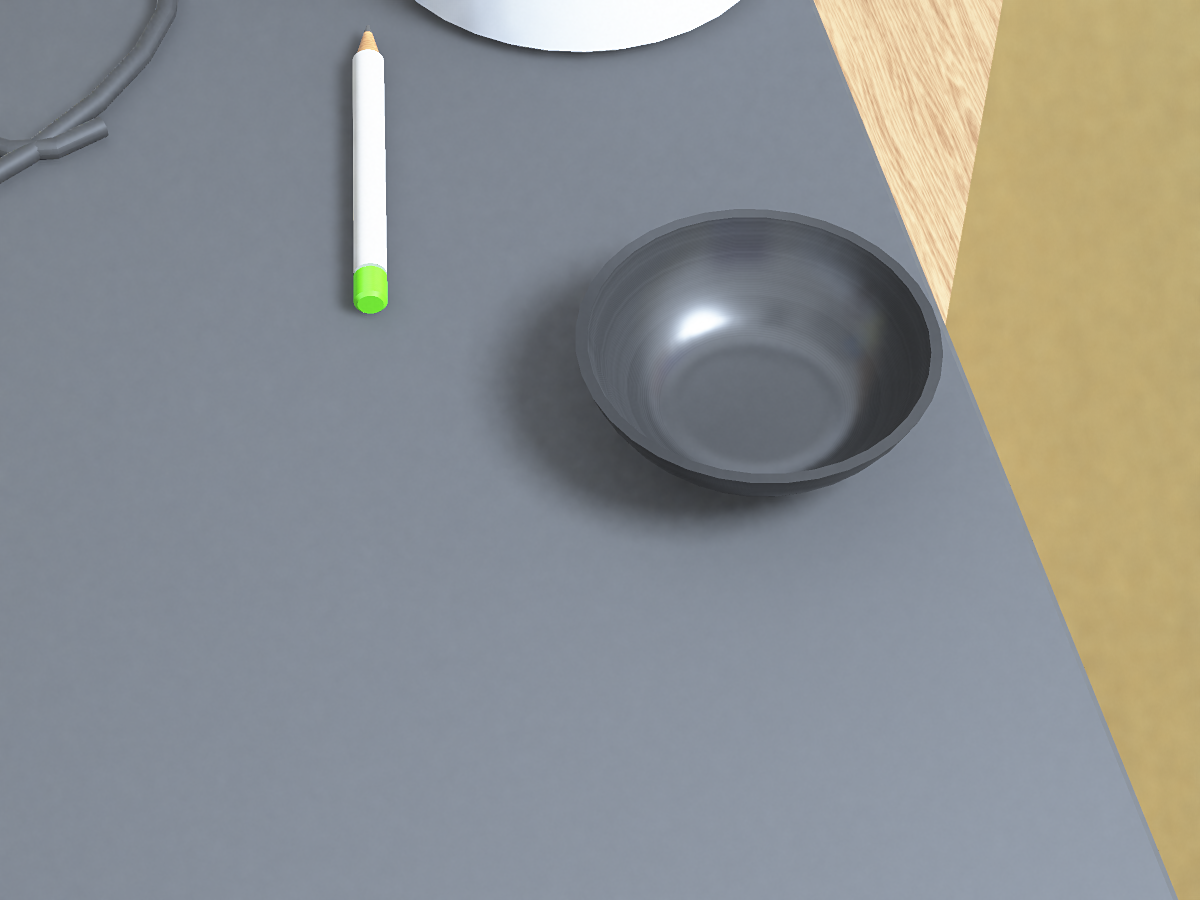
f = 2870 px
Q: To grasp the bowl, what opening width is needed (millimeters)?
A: Probably around 92 mm.
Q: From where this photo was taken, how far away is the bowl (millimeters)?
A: That's 757 mm.
